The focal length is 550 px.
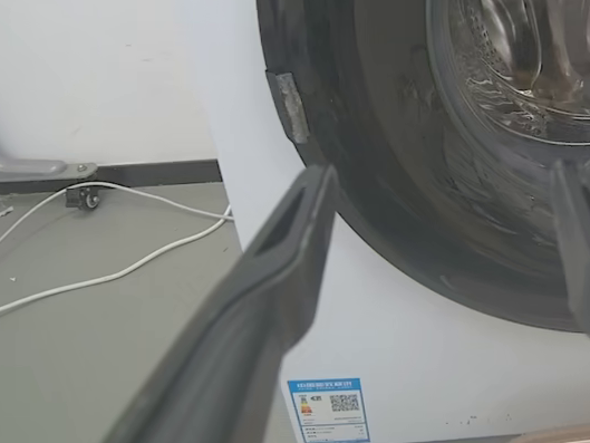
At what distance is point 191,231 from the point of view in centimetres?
111.6

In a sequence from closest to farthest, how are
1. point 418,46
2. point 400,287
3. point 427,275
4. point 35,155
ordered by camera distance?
1. point 418,46
2. point 427,275
3. point 400,287
4. point 35,155

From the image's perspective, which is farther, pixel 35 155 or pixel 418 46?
pixel 35 155

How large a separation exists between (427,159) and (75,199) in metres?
1.026

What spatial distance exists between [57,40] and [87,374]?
58.5cm

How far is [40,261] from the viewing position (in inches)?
44.80

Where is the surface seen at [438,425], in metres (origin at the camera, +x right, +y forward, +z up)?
(0.151, 0.594, -0.218)

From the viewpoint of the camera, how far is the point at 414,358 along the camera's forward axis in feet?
1.739

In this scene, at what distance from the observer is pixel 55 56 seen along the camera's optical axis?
1106mm

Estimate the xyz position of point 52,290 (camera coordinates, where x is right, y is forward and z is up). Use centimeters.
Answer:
(-38.3, 105.7, -10.7)

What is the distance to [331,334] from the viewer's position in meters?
0.520

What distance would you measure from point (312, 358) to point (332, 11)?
0.339 meters

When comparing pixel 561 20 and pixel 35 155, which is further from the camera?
pixel 35 155

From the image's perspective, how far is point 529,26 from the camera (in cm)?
35.3

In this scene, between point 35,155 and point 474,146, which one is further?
point 35,155

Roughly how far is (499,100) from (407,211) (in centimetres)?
10.7

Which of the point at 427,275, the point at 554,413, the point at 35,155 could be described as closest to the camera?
the point at 427,275

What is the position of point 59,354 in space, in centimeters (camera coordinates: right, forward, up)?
(-32.5, 93.2, -18.5)

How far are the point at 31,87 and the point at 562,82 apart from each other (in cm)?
104.9

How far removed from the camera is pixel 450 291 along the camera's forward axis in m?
0.418

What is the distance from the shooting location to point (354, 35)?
0.322m

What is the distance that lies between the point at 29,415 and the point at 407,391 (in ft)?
1.747

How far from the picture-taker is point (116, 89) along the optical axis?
113.2cm
